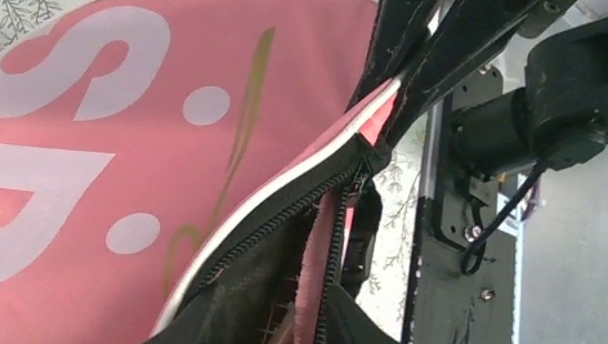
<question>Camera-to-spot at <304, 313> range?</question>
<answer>14.3 centimetres</answer>
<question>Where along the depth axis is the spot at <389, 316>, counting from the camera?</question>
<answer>40.4 centimetres</answer>
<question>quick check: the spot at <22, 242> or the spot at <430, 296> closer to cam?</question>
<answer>The spot at <22, 242></answer>
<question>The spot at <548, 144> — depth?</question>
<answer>42.0 centimetres</answer>
